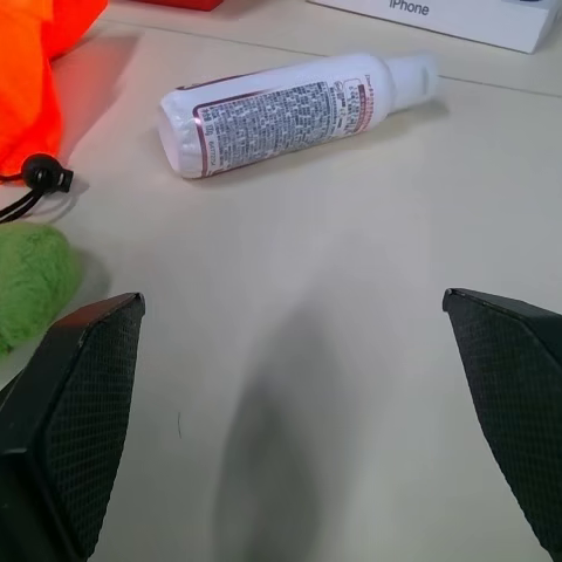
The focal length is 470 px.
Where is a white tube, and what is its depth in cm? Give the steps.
Position in the image: (227, 123)
Edges: (290, 66), (307, 147)
Size in pixels = sqrt((307 - 290)**2 + (147 - 66)**2) = 83 px
Actual size ~ 3.6 cm
Distance from the camera = focal length * actual size / size in pixels = 470 * 3.6 / 83 = 20.4 cm
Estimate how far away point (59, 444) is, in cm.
6.1
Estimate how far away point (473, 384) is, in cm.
9.0
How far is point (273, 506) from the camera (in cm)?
11.8
